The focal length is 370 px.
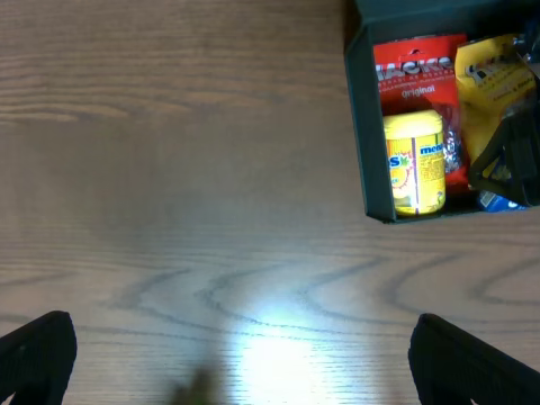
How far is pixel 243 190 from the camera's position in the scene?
413mm

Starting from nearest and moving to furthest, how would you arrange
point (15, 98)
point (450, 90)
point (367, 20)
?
point (367, 20), point (450, 90), point (15, 98)

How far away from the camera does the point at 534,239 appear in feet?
1.390

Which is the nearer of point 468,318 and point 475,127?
point 475,127

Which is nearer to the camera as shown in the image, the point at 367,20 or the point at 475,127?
the point at 367,20

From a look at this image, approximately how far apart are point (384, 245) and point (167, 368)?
11.42 inches

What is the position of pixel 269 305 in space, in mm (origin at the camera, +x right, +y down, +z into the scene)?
(-1, 118, 422)

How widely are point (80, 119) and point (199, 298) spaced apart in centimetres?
24.9

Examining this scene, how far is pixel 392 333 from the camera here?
42.6 centimetres

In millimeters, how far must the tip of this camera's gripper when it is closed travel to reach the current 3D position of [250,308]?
339

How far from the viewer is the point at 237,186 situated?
0.413 m

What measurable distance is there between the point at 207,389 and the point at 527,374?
0.424m

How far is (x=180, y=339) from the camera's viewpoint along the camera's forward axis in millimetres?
422

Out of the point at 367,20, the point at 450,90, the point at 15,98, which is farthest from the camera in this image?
the point at 15,98

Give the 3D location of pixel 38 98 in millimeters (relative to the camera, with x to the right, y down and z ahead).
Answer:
(-270, -121, 402)

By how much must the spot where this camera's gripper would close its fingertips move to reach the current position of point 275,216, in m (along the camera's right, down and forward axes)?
(0.014, -0.018, 0.321)

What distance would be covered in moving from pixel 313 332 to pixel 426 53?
12.61 inches

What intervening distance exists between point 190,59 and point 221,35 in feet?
0.140

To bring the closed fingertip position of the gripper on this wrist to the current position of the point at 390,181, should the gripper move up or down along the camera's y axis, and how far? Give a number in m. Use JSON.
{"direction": "up", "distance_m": 0.052}

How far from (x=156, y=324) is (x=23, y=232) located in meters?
0.194

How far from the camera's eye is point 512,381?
6.4cm

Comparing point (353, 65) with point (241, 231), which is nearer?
point (353, 65)

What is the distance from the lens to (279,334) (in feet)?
1.391

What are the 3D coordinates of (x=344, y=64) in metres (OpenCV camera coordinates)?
(0.081, -0.151, 0.407)

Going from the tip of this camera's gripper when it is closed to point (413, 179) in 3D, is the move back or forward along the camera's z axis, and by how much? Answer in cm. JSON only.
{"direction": "forward", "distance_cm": 24.3}

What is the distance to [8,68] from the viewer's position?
0.399 meters

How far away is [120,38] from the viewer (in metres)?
0.401
